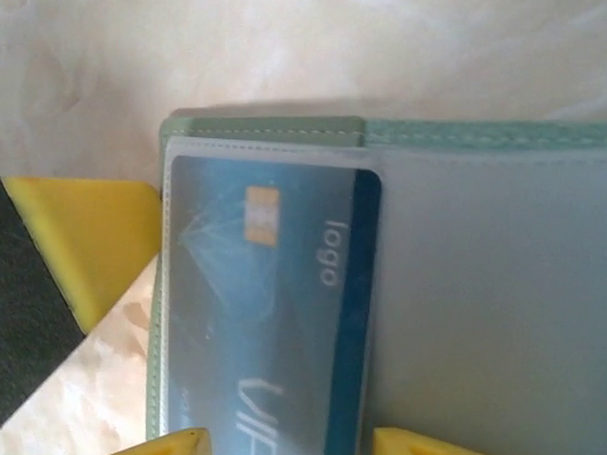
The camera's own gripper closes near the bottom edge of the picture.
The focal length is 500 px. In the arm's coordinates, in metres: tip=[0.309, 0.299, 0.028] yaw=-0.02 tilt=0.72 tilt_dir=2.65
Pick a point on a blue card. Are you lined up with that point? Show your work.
Blue card: pixel (264, 336)
Spot straight below the gripper: (328, 428)
Gap right in the image: about -0.016 m
Gap up in the image: about 0.018 m
Image right, in the arm's axes = (cos(yaw), sin(yaw)) = (cos(-0.02), sin(-0.02)) = (1.000, -0.020)
Image up, in the arm's axes = (-sin(yaw), cos(yaw)) = (0.020, 1.000)
Move = gap right * image right + gap up * image up = -0.016 * (1.000, -0.020) + 0.018 * (0.020, 1.000) = (-0.016, 0.018) m
New position = tip + move = (0.309, 0.299) + (-0.016, 0.018) = (0.293, 0.317) m
Length of the move = sqrt((-0.016)^2 + 0.018^2) = 0.024 m
Lined up (within 0.02 m)? 0.024 >= 0.02, so no
